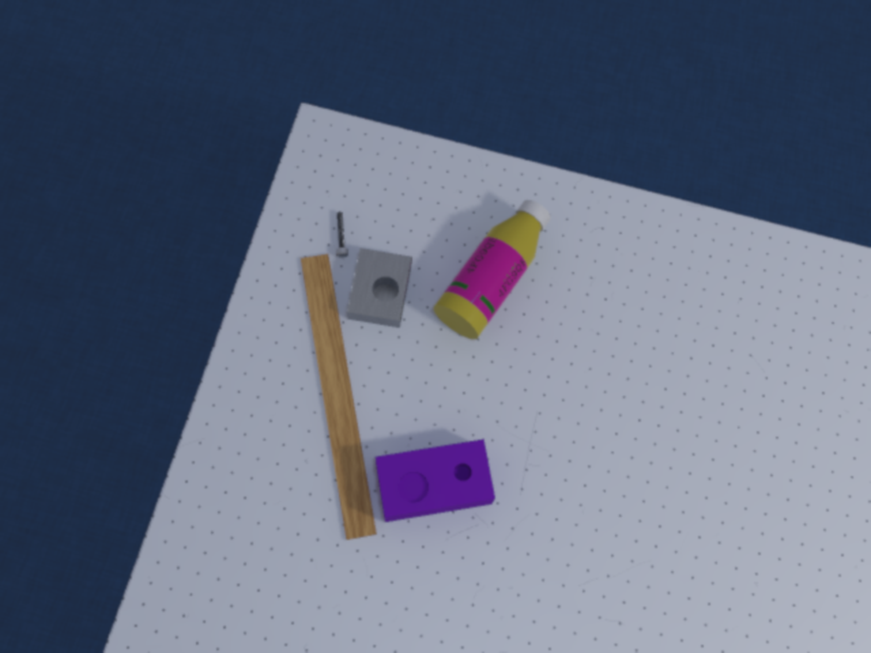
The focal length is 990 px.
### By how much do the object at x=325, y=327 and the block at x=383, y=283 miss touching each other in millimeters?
7 mm.

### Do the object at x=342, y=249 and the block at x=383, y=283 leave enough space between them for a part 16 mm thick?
Nope.

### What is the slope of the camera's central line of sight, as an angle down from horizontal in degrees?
71°.

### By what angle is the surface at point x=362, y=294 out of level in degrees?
0°.

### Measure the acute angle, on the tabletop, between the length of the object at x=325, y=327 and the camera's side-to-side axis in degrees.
79°.

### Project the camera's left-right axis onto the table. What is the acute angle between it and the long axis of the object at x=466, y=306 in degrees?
55°.

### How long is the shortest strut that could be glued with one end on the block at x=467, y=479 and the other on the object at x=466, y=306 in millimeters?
92 mm.

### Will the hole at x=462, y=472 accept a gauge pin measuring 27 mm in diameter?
Nope.

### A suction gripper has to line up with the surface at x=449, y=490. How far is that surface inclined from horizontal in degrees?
0°.

